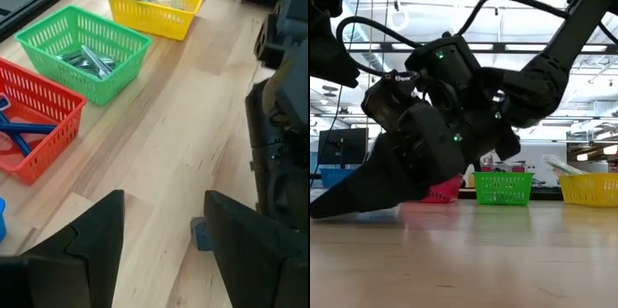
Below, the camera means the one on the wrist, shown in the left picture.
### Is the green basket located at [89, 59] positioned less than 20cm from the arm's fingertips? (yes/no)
no

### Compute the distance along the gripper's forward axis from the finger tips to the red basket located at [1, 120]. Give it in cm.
22.6cm

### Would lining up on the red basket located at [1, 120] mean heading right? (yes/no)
no

